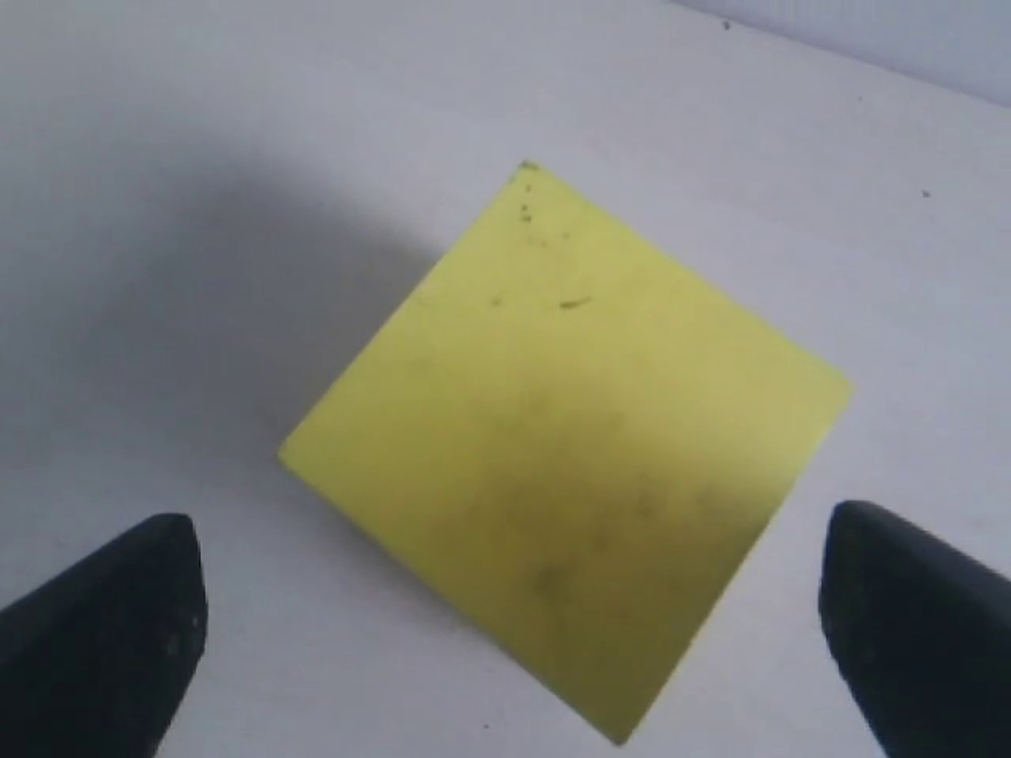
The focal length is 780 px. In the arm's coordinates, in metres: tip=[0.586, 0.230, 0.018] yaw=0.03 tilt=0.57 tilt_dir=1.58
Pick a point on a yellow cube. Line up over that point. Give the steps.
Yellow cube: at (569, 435)
Where the gripper would land: (512, 566)
Gap right in the picture ≈ 0.007 m
Gap up in the picture ≈ 0.019 m
Picture right, in the arm's axes = (cos(yaw), sin(yaw)) = (cos(0.03), sin(0.03)) = (1.000, 0.030)
Picture up, in the arm's axes = (-sin(yaw), cos(yaw)) = (-0.030, 1.000)
Move = gap right * picture right + gap up * picture up = 0.007 * (1.000, 0.030) + 0.019 * (-0.030, 1.000) = (0.006, 0.019) m
Target = tip + move = (0.586, 0.230) + (0.006, 0.019) = (0.592, 0.249) m
Distance to move = sqrt(0.006^2 + 0.019^2) = 0.01992 m
Lined up already (within 0.02 m)? 0.01992 < 0.02, so yes
